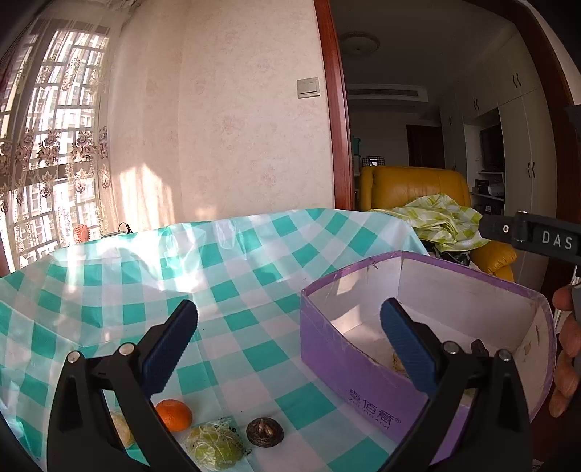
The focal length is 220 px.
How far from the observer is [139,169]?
0.83 meters

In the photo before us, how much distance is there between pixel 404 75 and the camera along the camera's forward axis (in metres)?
2.77

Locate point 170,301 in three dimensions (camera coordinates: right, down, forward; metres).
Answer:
(-0.278, 0.147, 0.454)

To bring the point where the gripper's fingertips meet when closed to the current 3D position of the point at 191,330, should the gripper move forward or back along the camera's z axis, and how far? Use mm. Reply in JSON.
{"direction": "back", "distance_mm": 35}

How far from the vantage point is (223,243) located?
57.5 centimetres

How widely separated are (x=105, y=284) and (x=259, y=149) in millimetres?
760

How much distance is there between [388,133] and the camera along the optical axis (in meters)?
4.15

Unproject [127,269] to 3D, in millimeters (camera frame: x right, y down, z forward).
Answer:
(-399, 78, 444)

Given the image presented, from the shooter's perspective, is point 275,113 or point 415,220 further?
point 415,220

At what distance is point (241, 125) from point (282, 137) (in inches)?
8.17

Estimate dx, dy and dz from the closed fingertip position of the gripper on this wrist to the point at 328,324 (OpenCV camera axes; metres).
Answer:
(0.039, 0.050, 0.077)

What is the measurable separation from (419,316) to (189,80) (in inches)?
54.13

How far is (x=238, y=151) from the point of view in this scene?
3.010 feet

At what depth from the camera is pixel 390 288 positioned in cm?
39.8

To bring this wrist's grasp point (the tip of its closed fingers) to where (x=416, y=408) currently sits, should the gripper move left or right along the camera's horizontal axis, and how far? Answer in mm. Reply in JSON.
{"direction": "right", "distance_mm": 100}

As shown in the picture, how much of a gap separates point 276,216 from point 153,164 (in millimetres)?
703

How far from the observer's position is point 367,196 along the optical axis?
1.43 meters

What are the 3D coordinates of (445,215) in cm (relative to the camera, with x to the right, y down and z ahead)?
(82.0, -12.2, 97.0)

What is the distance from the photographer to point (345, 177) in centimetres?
78.8

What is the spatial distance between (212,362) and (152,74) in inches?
48.21

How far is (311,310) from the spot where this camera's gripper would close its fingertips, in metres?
0.13

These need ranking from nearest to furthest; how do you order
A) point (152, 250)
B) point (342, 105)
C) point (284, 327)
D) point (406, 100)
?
1. point (284, 327)
2. point (152, 250)
3. point (342, 105)
4. point (406, 100)

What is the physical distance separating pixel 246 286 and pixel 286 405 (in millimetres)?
325

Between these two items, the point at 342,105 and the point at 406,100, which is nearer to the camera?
the point at 342,105

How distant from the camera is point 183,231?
53.1 cm

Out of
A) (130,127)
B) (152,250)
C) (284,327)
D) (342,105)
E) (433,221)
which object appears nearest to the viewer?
(284,327)

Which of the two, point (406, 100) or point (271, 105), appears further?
point (406, 100)
